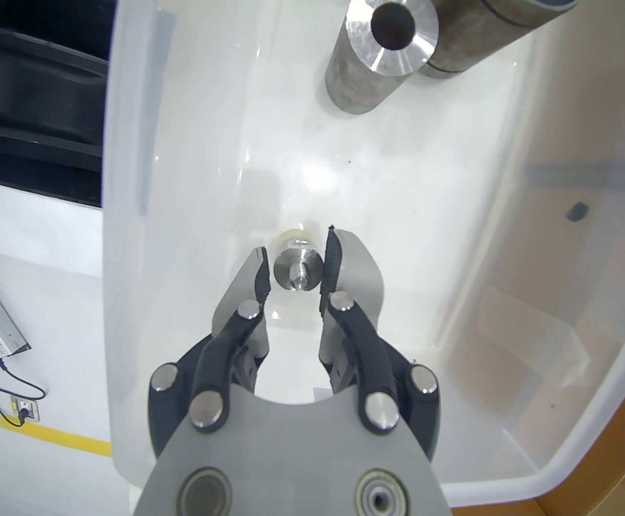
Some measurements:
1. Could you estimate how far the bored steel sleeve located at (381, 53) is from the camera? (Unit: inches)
Depth: 3.4 inches.
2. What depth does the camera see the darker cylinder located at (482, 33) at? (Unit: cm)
Depth: 8.8 centimeters.
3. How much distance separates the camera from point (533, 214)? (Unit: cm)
That's 12.7 centimeters.
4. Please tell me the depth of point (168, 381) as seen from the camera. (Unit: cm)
Estimated at 6.7 centimeters.
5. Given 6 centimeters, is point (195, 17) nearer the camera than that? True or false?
False.
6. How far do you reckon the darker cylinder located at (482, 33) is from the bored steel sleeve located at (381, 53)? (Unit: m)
That's roughly 0.049 meters.
